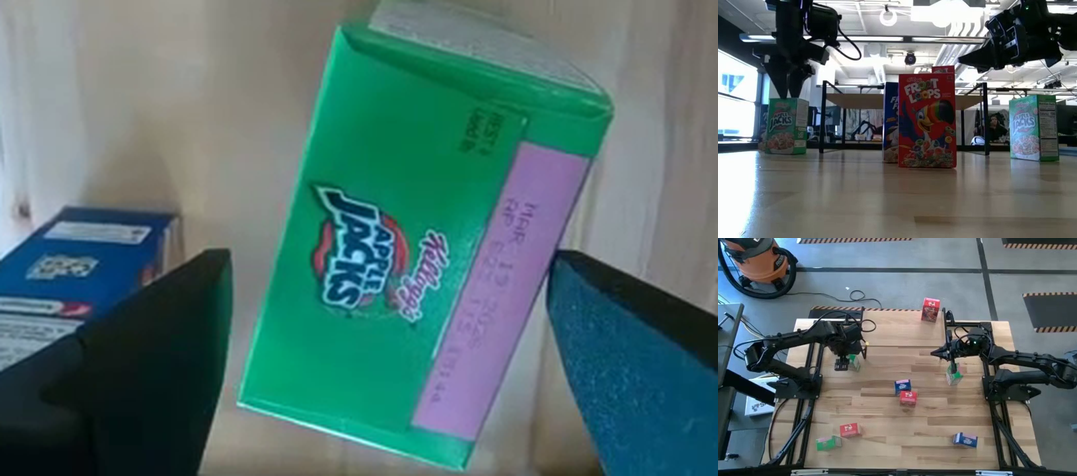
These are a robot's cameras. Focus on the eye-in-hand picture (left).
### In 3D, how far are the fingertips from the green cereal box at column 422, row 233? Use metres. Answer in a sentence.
The separation between the fingertips and the green cereal box at column 422, row 233 measures 0.009m.

